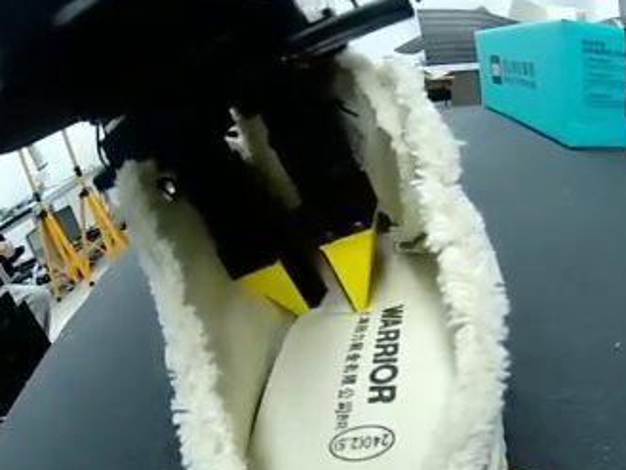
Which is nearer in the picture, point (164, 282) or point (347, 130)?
point (164, 282)

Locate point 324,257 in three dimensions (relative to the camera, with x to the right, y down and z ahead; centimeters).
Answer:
(0.4, 0.8, 14.8)

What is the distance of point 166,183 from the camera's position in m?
0.134

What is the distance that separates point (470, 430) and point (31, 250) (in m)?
3.803

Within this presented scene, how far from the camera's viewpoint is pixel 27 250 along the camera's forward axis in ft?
9.890

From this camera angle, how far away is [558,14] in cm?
240.4

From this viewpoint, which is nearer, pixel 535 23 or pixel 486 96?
pixel 535 23

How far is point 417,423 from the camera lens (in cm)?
7.4

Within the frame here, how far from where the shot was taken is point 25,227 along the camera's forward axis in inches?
113.48

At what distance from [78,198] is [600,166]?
343.2cm

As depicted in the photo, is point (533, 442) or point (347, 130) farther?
point (347, 130)

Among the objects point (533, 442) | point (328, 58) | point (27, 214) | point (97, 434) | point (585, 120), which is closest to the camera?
point (533, 442)

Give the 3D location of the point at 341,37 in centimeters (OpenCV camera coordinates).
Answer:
(0.6, -5.6, 10.2)

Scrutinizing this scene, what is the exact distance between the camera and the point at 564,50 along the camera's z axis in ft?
1.060

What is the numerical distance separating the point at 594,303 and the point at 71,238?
3.610 m

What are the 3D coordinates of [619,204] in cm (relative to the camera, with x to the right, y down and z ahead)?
(22.2, -3.6, 23.4)

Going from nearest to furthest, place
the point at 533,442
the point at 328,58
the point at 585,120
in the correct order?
the point at 533,442, the point at 328,58, the point at 585,120

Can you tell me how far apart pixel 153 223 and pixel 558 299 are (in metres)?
0.170

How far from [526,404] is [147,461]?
145 millimetres

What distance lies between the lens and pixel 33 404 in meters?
0.184

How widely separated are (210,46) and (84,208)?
136.50 inches

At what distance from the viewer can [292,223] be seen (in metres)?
0.146

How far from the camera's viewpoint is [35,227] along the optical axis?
2.788 metres
